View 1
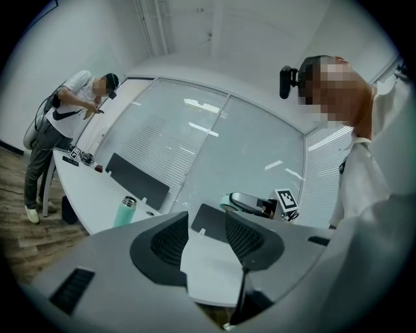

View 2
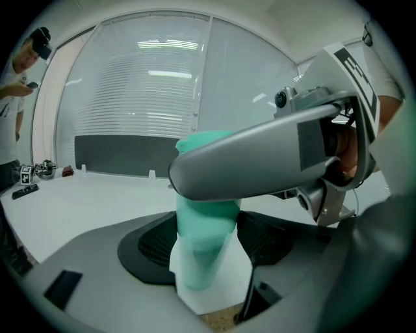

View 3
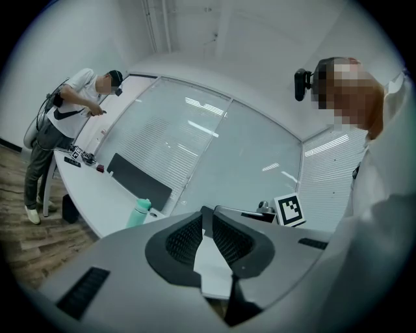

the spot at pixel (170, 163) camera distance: 0.952 m
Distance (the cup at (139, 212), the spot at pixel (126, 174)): 0.785 m
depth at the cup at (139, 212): 0.323 m
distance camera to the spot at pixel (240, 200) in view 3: 0.928 m
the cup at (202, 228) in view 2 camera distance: 0.071 m
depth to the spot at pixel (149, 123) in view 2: 0.526 m
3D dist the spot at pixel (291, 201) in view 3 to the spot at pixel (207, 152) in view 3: 0.894 m
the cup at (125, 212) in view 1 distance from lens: 0.279 m
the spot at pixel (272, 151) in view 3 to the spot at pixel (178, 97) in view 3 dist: 1.432 m
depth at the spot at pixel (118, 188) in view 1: 0.732 m
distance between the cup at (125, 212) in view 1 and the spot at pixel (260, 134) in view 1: 1.318 m
